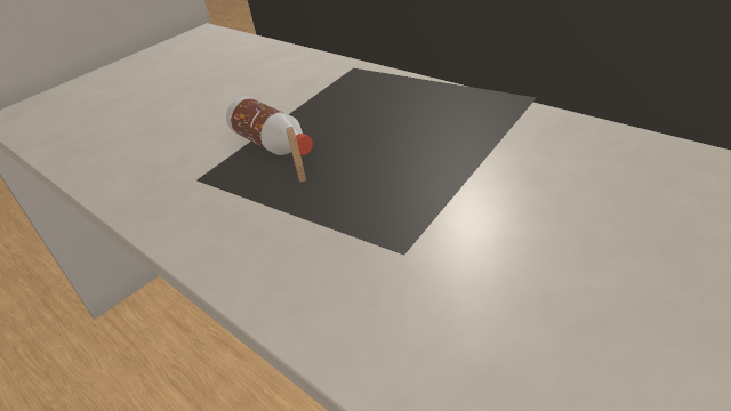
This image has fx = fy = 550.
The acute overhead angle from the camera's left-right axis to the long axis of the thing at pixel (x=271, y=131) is 46°.
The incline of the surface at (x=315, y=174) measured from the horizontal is 0°.
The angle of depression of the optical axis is 37°.
